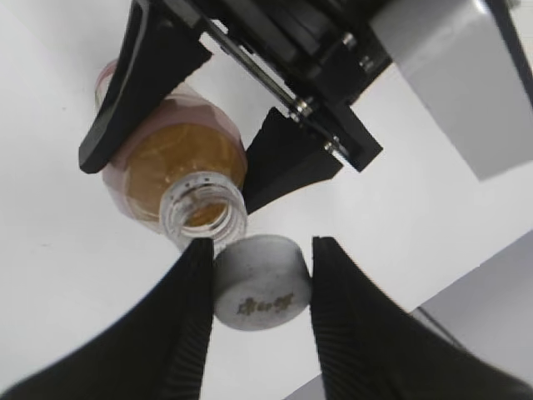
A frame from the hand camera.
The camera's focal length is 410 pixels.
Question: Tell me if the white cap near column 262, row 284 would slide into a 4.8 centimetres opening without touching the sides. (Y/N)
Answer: Y.

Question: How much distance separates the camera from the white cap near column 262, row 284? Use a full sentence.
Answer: In camera coordinates, the white cap near column 262, row 284 has a depth of 105 millimetres.

